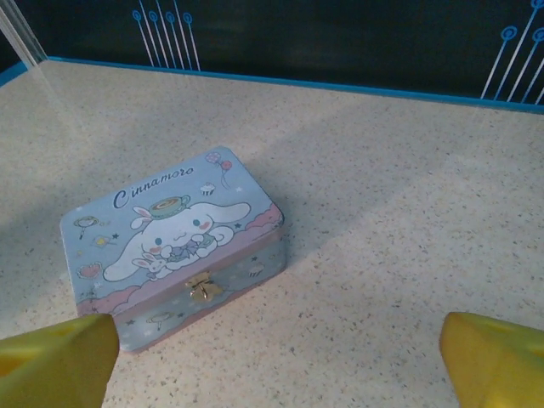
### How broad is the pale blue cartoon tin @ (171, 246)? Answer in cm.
approx. 17.2 centimeters

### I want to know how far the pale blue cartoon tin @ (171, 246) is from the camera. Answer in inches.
approx. 10.7 inches

